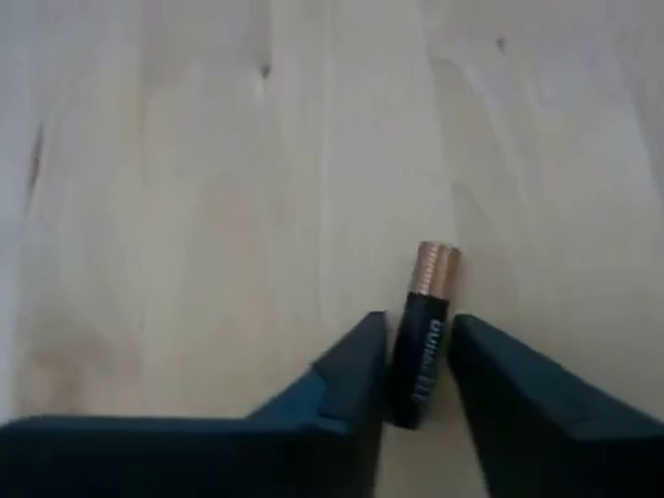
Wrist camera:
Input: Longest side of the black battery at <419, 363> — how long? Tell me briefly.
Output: Around 1.5 inches long.
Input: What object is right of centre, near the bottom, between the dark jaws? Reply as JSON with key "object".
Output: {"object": "battery"}
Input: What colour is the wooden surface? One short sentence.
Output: The wooden surface is light tan.
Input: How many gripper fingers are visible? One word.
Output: Two
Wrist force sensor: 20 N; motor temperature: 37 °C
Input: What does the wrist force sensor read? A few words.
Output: It reads 20 N.
